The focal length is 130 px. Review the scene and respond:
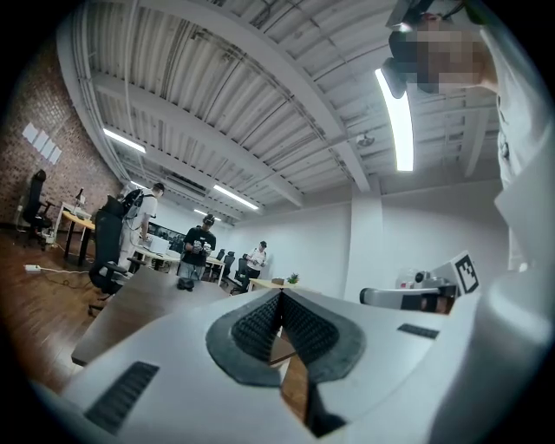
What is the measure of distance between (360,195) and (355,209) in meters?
0.29

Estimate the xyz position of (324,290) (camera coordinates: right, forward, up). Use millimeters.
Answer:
(866, 2243, -1275)

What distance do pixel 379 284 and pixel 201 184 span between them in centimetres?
437.2

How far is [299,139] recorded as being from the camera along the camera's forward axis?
6.136 ft

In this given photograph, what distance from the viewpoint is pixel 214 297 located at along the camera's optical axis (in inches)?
35.71

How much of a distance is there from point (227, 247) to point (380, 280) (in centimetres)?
536.1

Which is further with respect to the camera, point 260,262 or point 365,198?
point 260,262

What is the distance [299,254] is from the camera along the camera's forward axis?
290.6cm

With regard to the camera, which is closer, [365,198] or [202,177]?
[365,198]

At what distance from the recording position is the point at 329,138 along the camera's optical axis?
4.566 feet

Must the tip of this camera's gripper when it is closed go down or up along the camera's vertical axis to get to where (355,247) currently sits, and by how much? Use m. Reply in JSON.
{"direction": "down", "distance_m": 0.351}

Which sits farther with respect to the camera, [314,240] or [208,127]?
[314,240]

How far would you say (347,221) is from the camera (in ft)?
7.87

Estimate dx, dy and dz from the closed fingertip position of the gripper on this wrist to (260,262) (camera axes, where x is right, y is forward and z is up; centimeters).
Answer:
(-48.6, 322.4, -98.8)

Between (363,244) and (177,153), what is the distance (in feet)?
14.46

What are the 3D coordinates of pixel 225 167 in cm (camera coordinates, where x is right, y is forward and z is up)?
(-127.0, 288.8, 132.1)

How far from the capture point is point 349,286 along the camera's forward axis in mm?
1772

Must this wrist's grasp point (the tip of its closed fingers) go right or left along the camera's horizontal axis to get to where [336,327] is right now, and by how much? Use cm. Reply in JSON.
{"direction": "right", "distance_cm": 2.3}

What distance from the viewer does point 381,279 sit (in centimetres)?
151.7

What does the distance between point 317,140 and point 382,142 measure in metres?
1.01

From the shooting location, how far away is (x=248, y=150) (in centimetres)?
228.4

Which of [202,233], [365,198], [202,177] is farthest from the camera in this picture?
[202,177]

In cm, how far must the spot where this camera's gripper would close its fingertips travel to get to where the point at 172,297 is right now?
95.2

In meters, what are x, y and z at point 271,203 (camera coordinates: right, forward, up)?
(-0.225, 4.185, 0.625)

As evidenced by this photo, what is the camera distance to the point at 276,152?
221.1 centimetres

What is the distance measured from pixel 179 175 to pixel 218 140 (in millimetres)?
2681

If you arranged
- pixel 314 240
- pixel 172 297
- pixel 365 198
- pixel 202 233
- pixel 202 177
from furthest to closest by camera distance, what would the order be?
pixel 202 177, pixel 314 240, pixel 365 198, pixel 202 233, pixel 172 297
